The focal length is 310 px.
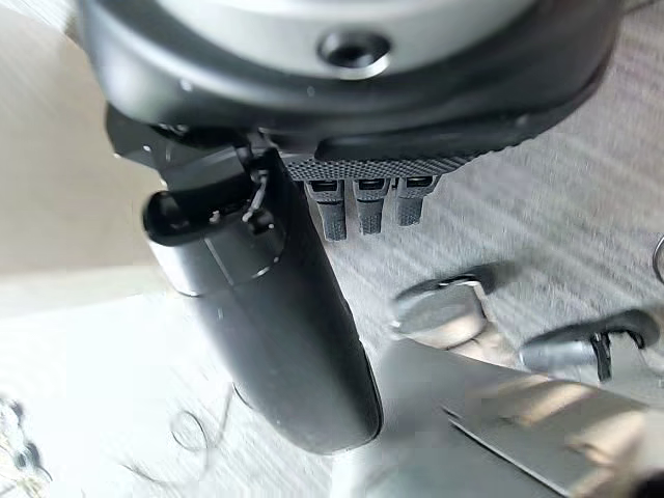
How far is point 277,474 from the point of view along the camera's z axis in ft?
2.64

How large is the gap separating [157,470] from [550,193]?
132.5 centimetres

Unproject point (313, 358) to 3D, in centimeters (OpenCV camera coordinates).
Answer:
(-0.4, 2.6, 8.1)

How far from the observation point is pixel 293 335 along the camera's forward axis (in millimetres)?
75

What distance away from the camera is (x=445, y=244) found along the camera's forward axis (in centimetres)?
60.4

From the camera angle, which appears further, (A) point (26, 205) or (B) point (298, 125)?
(A) point (26, 205)

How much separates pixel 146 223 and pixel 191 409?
3.423 feet

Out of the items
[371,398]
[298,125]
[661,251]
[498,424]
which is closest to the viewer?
[298,125]

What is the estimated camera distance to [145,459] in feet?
3.41

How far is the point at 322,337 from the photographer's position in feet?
0.26

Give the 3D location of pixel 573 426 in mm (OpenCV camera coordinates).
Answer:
(111, 76, 142)

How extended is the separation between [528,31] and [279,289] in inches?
2.33

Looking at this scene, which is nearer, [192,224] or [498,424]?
[192,224]

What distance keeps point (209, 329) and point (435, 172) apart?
0.07 meters

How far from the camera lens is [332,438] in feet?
0.33

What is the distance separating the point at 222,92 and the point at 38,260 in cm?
34.1

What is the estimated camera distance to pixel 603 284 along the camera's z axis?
0.52 metres

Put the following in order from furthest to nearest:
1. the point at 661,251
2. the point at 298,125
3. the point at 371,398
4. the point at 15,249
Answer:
1. the point at 661,251
2. the point at 15,249
3. the point at 371,398
4. the point at 298,125

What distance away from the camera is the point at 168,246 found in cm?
5.9

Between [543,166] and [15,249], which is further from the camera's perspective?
[543,166]

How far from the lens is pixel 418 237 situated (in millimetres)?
623

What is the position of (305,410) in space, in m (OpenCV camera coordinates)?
(-0.007, 0.043, 0.090)

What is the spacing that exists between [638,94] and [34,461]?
90.84 inches
